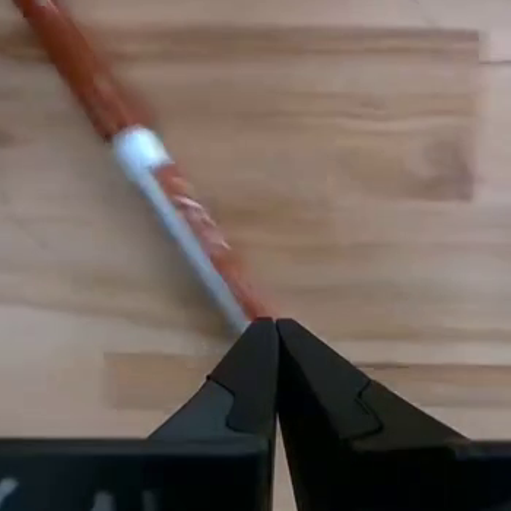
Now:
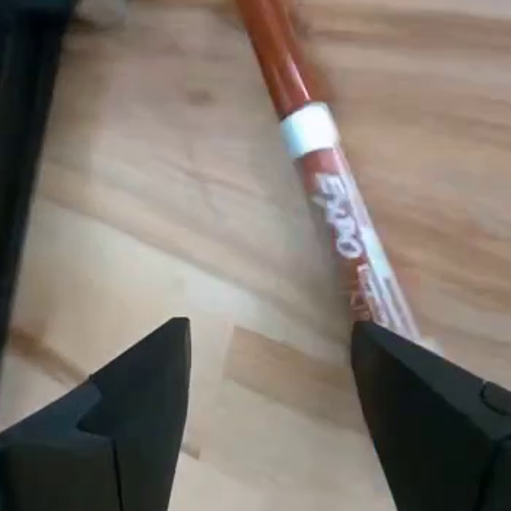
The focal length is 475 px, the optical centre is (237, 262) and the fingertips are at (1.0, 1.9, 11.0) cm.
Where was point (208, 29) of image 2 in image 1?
out of view
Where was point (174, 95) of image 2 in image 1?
out of view
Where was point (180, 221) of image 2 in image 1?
[11, 268]
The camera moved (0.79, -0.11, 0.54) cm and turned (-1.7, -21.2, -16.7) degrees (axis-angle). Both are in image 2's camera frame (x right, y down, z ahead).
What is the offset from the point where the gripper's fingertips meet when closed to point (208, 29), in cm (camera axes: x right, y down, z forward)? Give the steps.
In image 1: out of view, so can't triangulate
Depth ≈ 13.2 cm
Right of the camera = (x − centre x) × depth / focal length = (208 − 237) × 13.2 / 475 = -0.8 cm
Down from the camera = (y − centre y) × depth / focal length = (29 − 262) × 13.2 / 475 = -6.5 cm
From the fingertips = (right, down, depth) − fingertips = (-0.8, -6.5, 13.2) − (1.0, 1.9, 11.0) = (-1.8, -8.4, 2.2) cm
Would the fingertips close on that exact spot? no
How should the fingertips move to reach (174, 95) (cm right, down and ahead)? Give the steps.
In image 1: out of view, so can't triangulate
Depth ≈ 14.0 cm
Right of the camera = (x − centre x) × depth / focal length = (174 − 237) × 14.0 / 475 = -1.9 cm
Down from the camera = (y − centre y) × depth / focal length = (95 − 262) × 14.0 / 475 = -4.9 cm
From the fingertips = (right, down, depth) − fingertips = (-1.9, -4.9, 14.0) − (1.0, 1.9, 11.0) = (-2.9, -6.8, 3.0) cm
Would the fingertips close on that exact spot? no
